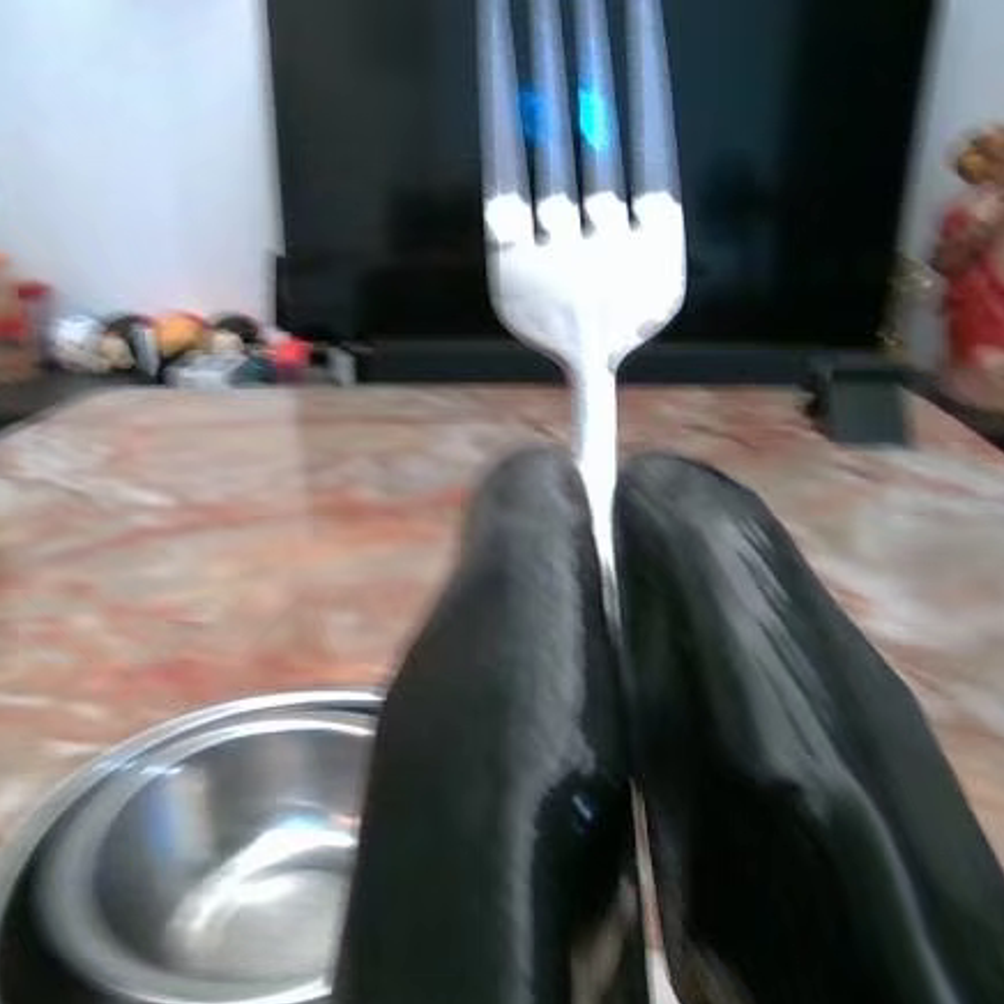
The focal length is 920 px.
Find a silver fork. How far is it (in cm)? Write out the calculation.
Pixel: (586, 277)
Edge pixels: (501, 316), (680, 302)
Apparent size = √((680 − 501)² + (316 − 302)²) = 180 px
Physical size ≈ 2.3 cm
Depth = focal length × physical size ÷ apparent size = 920 × 2.3 ÷ 180 = 11.8 cm
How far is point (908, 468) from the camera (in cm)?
69.6
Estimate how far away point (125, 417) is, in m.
0.903
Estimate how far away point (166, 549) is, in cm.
57.8
